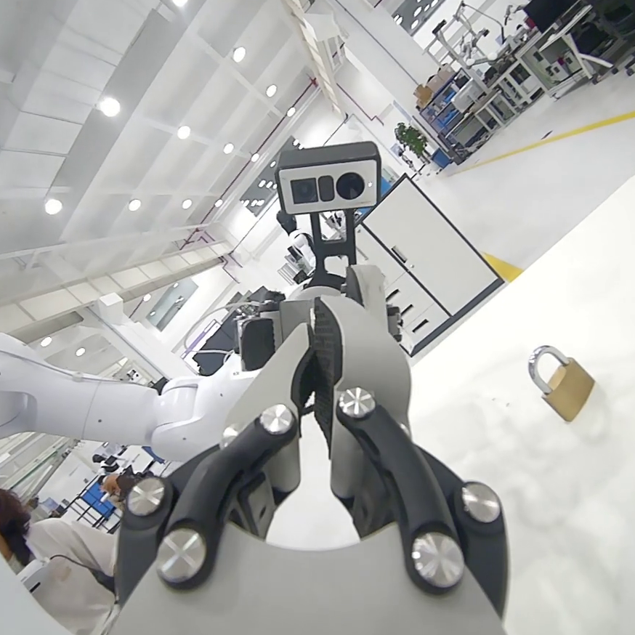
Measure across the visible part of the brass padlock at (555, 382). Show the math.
Actual span ~ 4.1 cm
Edges: (543, 395), (576, 362)
Apparent span = sqrt((576 - 543)**2 + (395 - 362)**2) = 47 px
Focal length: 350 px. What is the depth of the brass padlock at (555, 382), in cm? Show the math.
Distance from the camera = focal length * actual span / apparent span = 350 * 4.1 / 47 = 30.5 cm
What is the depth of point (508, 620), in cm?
20.8
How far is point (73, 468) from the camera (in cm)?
469.8
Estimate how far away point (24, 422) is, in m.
0.426
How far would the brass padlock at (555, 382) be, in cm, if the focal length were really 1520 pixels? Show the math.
Distance from the camera = focal length * actual span / apparent span = 1520 * 4.1 / 47 = 132.6 cm
